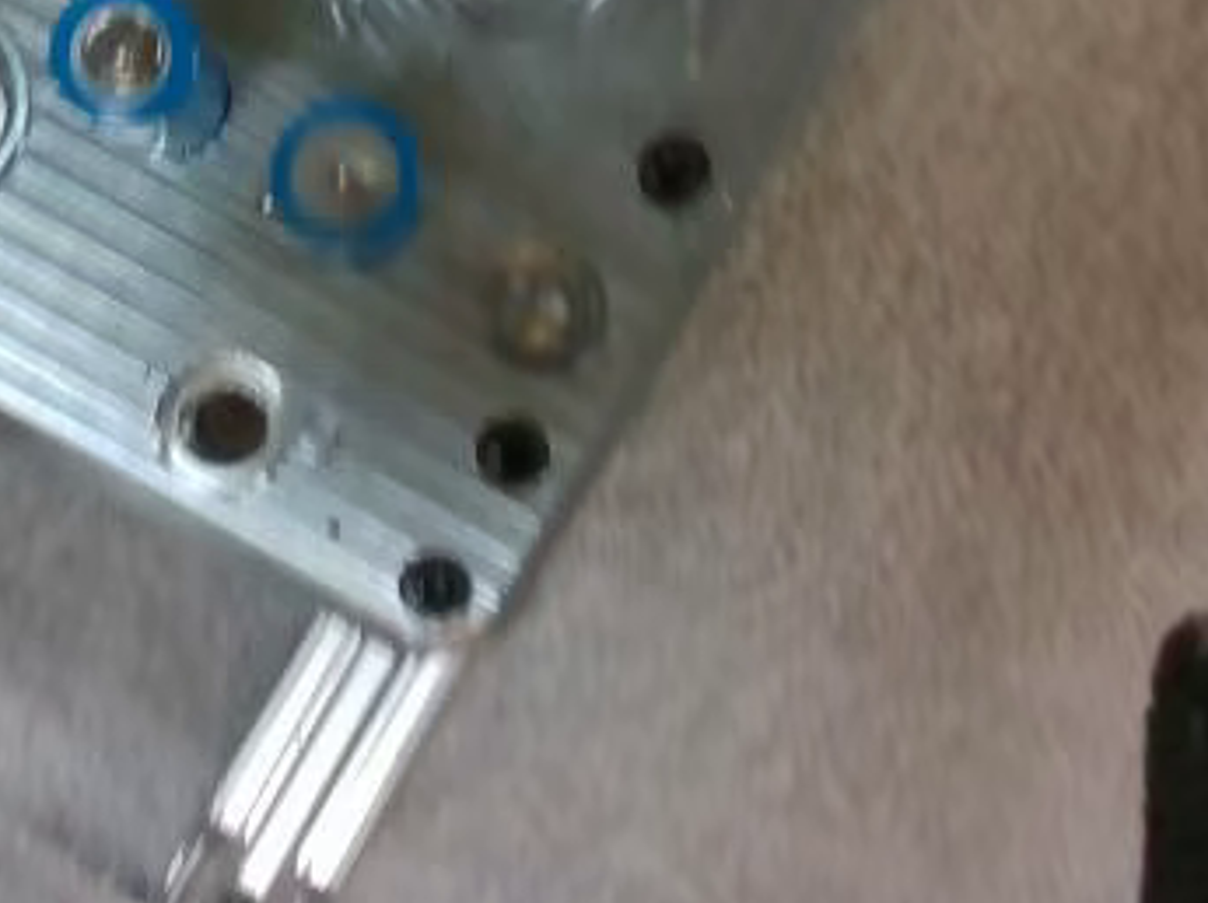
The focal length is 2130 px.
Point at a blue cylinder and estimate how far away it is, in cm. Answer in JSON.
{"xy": [131, 64], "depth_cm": 25.9}
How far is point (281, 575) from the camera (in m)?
0.300
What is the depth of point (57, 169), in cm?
30.3
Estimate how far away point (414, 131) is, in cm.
30.2
